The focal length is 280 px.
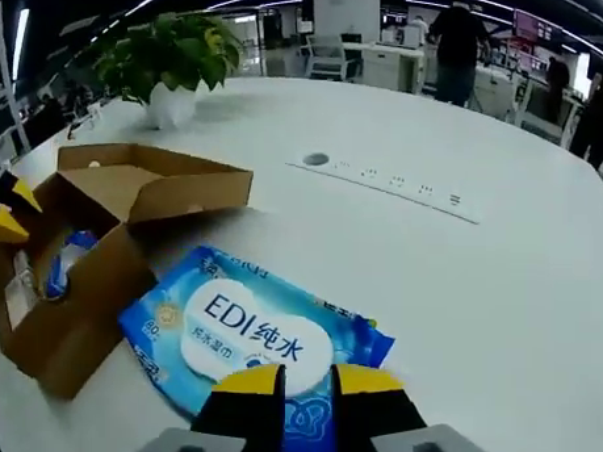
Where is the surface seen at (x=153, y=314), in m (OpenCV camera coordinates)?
(-0.109, 0.063, 0.174)

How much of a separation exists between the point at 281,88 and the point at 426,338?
0.87m

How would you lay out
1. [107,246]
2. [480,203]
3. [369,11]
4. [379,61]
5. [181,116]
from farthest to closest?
[369,11], [379,61], [181,116], [480,203], [107,246]

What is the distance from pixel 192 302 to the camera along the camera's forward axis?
0.19 meters

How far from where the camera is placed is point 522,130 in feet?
1.99

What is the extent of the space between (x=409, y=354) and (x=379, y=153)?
1.101ft

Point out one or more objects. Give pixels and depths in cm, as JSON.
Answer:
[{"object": "socket strip", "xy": [400, 183], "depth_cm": 36.4}, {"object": "potted plant", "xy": [170, 58], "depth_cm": 48.8}, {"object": "pack", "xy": [260, 342], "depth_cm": 16.6}]

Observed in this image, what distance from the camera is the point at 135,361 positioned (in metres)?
0.18

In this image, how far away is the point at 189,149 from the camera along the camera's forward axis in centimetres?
49.8

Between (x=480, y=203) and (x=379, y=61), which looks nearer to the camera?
(x=480, y=203)

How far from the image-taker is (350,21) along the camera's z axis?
415.2 cm

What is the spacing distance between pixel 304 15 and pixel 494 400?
616.6cm

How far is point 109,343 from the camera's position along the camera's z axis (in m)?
0.19

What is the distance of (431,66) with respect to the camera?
2189mm

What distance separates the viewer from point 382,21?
4.14 meters

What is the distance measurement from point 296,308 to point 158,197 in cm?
13.5

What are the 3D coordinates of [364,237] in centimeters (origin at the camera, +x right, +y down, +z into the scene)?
(6.6, 1.1, 28.5)

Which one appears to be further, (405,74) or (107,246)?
(405,74)
